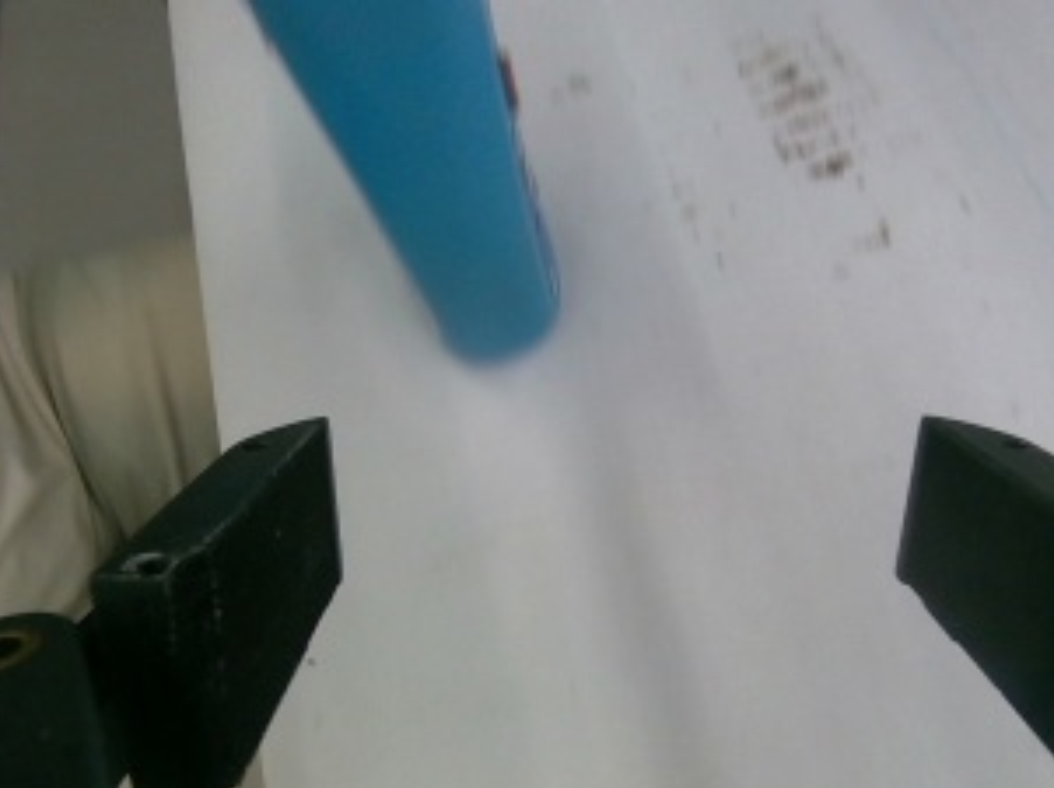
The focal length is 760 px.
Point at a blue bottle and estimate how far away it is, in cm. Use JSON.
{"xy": [393, 61], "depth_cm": 13.5}
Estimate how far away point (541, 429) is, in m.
0.26
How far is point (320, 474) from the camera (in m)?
0.10
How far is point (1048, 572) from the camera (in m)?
0.07
